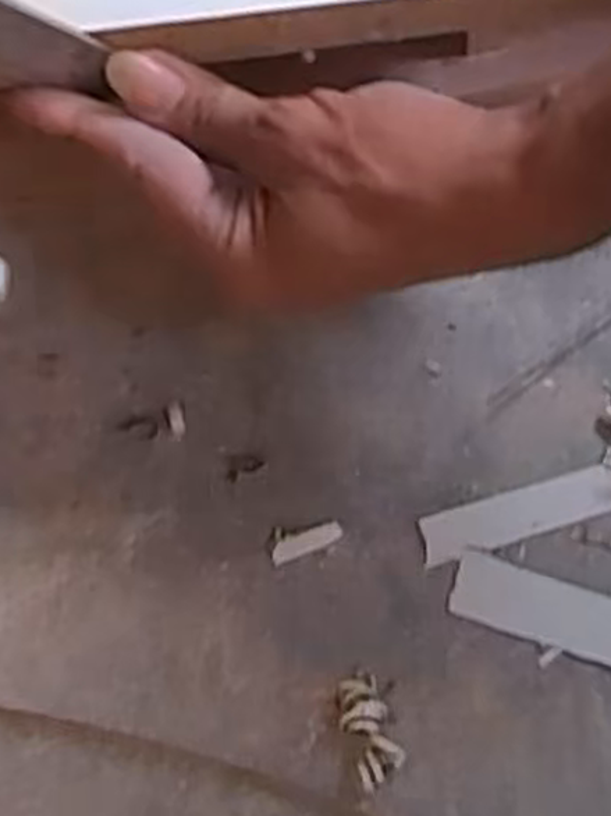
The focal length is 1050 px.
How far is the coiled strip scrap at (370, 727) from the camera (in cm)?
37.4
